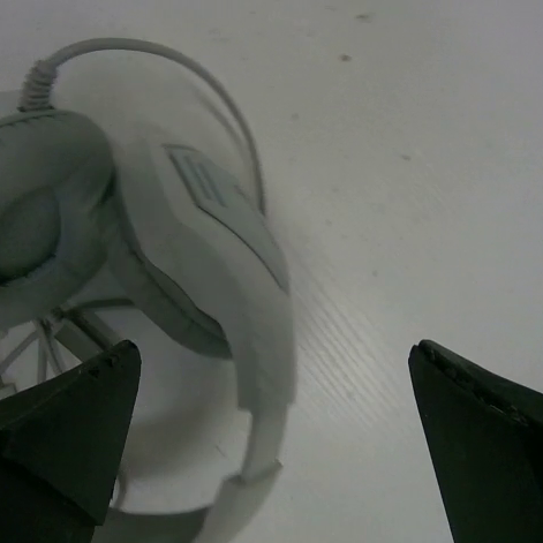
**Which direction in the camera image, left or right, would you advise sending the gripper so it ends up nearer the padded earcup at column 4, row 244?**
Left.

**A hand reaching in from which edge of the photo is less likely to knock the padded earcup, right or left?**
Right.

